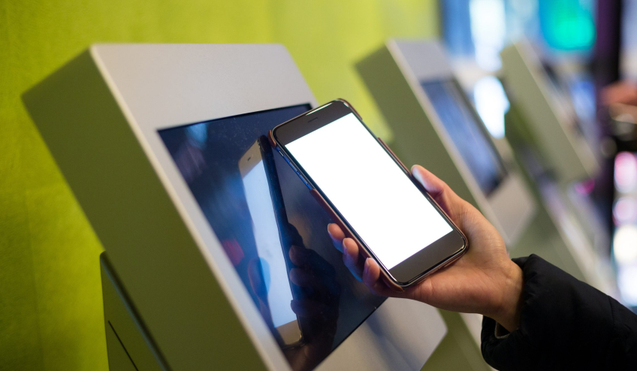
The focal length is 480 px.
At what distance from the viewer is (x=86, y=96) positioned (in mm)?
334

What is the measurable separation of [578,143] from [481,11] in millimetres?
1312

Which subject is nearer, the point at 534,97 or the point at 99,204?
the point at 99,204

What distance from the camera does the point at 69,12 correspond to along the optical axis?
59cm

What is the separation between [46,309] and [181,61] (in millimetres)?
355

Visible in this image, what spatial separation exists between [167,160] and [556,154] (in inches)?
47.0

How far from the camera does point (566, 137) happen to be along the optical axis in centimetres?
124

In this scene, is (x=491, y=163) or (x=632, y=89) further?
(x=632, y=89)

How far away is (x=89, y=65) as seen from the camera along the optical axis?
327mm

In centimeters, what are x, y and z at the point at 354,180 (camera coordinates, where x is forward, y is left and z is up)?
(49, -4, 0)

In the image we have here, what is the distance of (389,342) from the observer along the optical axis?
1.53 ft

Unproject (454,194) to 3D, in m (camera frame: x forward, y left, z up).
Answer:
(0.59, -0.17, -0.01)

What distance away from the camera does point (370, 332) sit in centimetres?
45

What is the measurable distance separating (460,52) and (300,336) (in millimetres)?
1992

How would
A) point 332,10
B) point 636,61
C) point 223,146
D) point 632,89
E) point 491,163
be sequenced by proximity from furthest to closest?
point 636,61 → point 632,89 → point 332,10 → point 491,163 → point 223,146

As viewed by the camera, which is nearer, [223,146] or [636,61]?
[223,146]

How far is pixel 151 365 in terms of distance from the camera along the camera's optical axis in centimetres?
39

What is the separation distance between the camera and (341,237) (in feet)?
1.47

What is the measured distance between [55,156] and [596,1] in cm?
300

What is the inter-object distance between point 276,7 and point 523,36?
6.83 feet

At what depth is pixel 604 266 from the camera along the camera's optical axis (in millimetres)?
2545

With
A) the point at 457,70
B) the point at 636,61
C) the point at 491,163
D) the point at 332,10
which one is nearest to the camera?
the point at 491,163

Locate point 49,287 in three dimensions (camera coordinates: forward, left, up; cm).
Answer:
(56, 31, -12)
